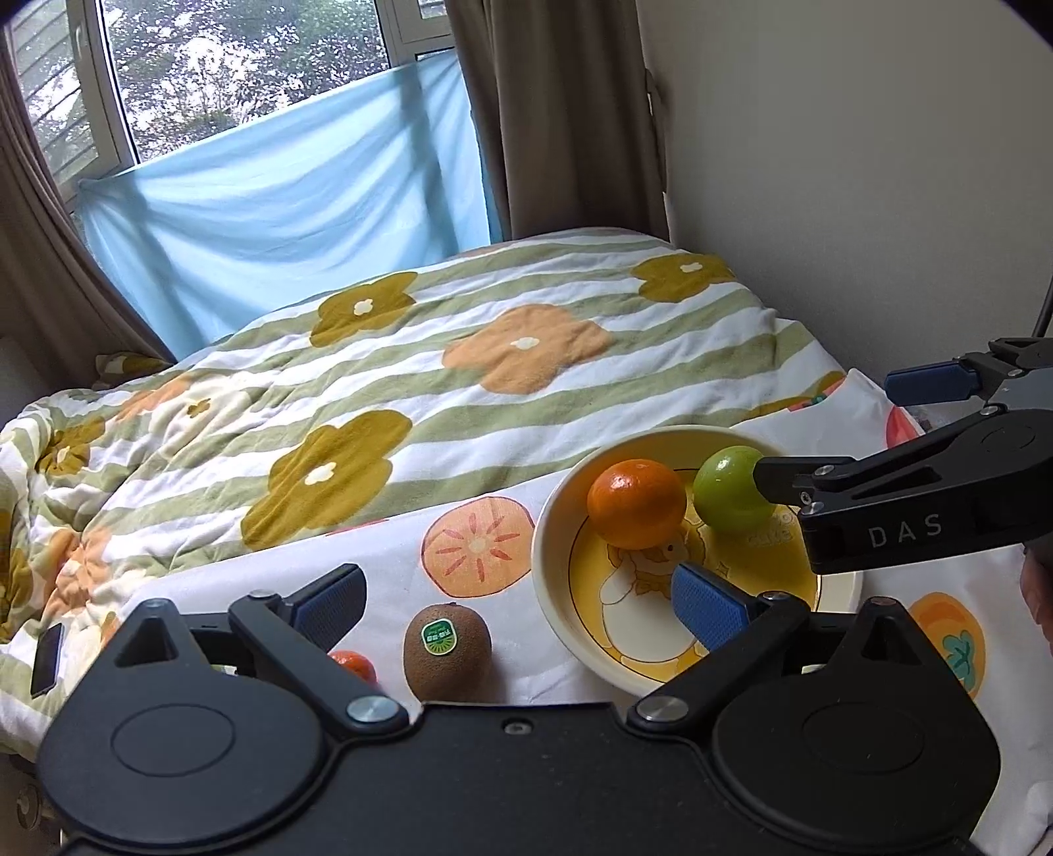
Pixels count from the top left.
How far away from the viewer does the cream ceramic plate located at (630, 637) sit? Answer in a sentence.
It's roughly 25.9 cm from the lens.

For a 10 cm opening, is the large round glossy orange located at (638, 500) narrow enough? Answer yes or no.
yes

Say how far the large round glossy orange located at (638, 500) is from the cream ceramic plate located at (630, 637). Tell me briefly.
Close to 7.9 cm.

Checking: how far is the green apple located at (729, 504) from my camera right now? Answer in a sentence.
That's 27.9 cm.

